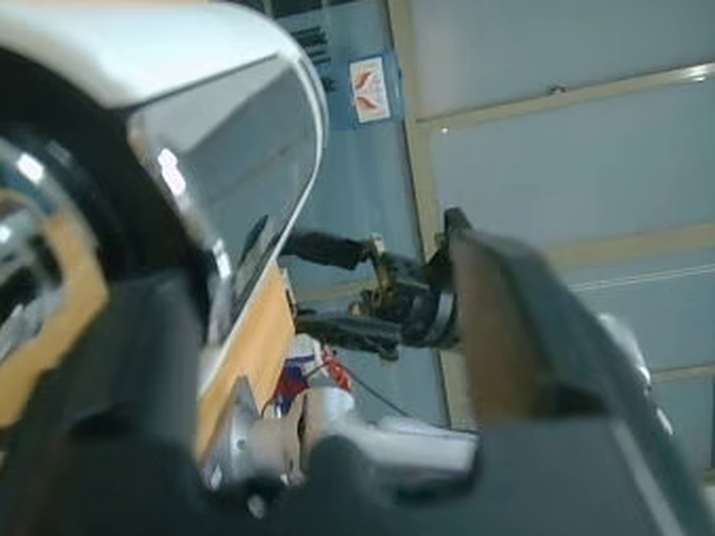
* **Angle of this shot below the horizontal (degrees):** 7
